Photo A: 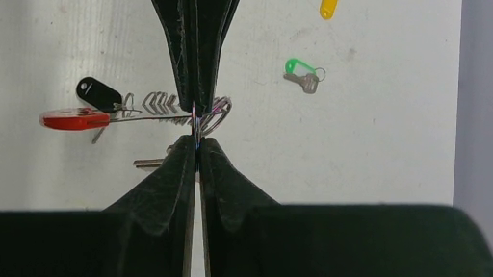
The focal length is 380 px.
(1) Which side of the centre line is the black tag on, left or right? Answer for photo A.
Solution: left
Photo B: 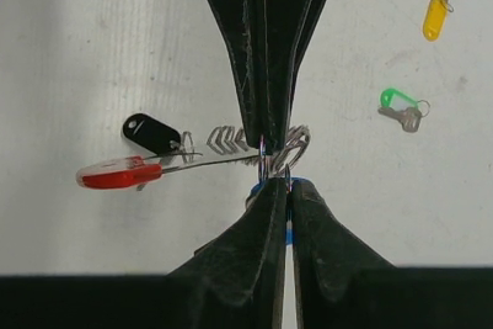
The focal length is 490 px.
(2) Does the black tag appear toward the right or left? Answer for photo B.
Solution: left
